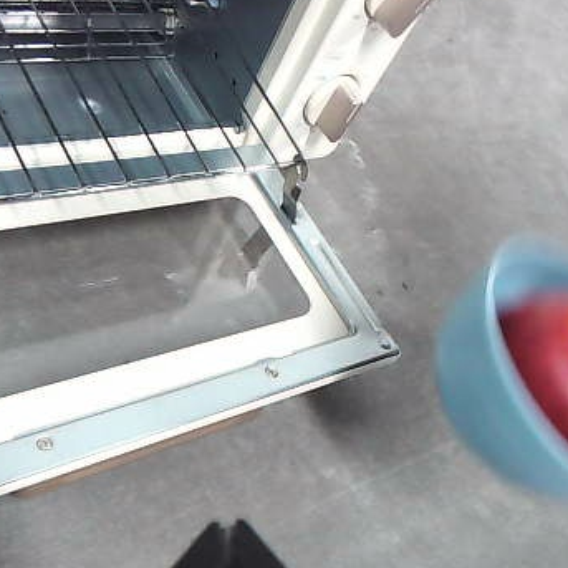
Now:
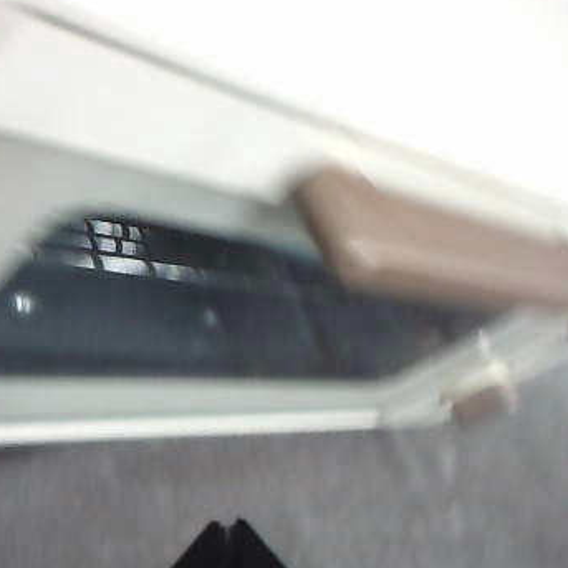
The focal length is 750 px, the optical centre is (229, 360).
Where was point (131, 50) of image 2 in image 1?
out of view
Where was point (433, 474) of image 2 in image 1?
[354, 203]
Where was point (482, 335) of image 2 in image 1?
[292, 36]
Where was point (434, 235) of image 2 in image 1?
out of view
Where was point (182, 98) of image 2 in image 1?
out of view
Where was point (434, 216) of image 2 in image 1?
out of view
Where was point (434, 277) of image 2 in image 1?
out of view
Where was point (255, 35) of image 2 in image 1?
out of view
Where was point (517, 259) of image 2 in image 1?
out of view
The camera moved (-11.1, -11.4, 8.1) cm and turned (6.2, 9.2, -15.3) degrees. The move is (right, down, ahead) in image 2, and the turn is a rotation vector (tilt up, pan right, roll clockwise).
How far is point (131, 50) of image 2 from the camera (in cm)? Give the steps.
Match in image 1: out of view, so can't triangulate
Depth by eye ~ 12.2 cm
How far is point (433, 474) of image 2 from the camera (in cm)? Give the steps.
Match in image 1: (354, 203)
Lens distortion: small
Corrected for the turn = (354, 203) rotated by (-6.2, -9.2, 15.3) degrees = (258, 309)
Parallax in x = 258 - 433 = -175 px
Pixels from centre = 258 - 229 = 29 px
Depth = (focal length * move right - pixels from centre * move ahead) / parallax = (750 * (-11.1) - 29 * 8.1) / (-175) = (-8325 - 234.9) / (-175) = -8559.9 / (-175) = 48.9 cm
